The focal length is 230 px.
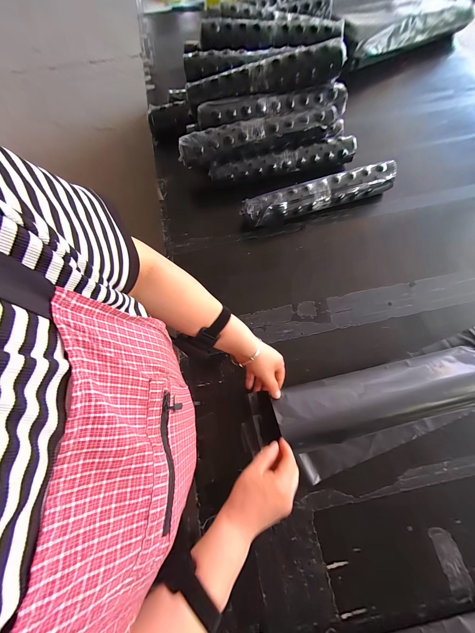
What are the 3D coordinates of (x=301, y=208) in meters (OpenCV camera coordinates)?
(0.167, -0.281, 0.606)

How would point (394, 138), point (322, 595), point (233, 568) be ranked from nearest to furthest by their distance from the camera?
point (233, 568)
point (322, 595)
point (394, 138)

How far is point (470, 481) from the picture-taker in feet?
1.497

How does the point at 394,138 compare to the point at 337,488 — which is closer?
the point at 337,488

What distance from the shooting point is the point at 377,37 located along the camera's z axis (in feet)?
2.274

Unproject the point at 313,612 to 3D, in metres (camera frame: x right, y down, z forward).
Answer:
(0.132, 0.516, 0.406)

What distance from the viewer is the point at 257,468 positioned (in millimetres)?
354

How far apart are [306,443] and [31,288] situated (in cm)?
46.7

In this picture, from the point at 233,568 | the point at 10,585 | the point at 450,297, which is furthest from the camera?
the point at 450,297

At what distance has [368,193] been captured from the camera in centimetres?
61.2

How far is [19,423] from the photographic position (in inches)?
5.52

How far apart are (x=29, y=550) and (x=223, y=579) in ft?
0.819

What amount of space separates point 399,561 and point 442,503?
5.25 inches

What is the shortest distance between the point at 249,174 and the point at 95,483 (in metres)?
0.732

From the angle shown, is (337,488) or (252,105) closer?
(337,488)

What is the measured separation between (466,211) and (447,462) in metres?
0.612

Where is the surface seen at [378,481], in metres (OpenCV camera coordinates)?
(0.278, 0.325, 0.457)

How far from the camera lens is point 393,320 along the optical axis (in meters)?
0.556

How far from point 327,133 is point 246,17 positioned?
0.384 meters

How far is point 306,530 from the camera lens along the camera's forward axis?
438 millimetres

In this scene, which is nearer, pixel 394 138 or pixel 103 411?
pixel 103 411

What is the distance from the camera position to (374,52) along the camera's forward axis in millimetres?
725

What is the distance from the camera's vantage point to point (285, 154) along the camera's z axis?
0.628 m
